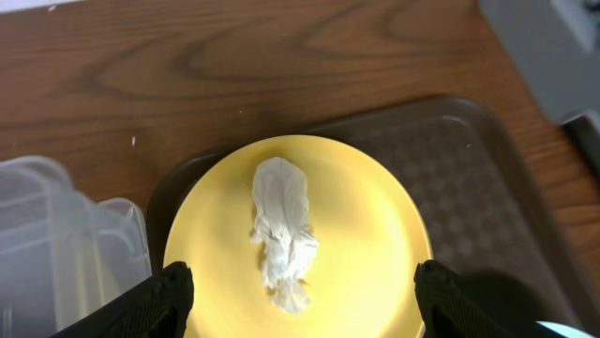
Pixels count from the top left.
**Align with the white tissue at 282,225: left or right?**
I'm going with left.

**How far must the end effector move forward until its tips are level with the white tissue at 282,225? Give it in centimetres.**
10.2 centimetres or so.

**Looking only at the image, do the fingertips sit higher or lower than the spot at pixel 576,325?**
In the image, the fingertips appear higher than the spot at pixel 576,325.

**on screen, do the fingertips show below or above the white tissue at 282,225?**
In the picture, the fingertips are below the white tissue at 282,225.

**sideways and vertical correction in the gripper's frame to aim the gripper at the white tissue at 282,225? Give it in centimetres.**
It's 1.3 centimetres to the left and 5.6 centimetres down.

